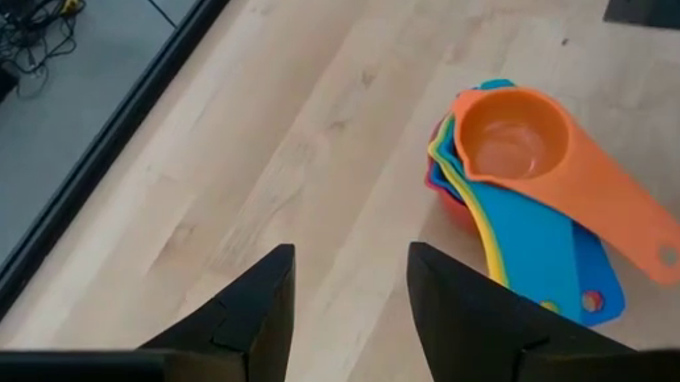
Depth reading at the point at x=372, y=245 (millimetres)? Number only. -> 303
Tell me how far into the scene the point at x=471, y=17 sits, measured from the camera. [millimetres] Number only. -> 366
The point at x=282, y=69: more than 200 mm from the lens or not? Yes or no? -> Yes
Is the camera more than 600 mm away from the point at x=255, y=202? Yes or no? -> No
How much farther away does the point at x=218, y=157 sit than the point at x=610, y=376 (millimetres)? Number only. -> 328
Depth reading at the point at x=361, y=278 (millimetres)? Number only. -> 295
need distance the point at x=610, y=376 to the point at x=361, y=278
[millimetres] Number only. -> 254
